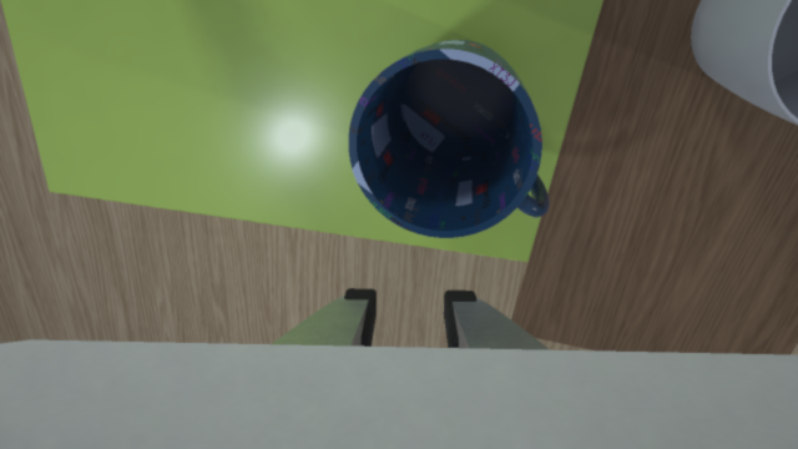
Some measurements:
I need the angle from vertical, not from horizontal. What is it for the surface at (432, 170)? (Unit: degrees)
3 deg
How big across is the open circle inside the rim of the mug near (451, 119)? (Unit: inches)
3.6 inches
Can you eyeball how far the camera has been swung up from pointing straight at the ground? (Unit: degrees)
27 deg
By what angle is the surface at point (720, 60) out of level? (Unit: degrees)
87 deg
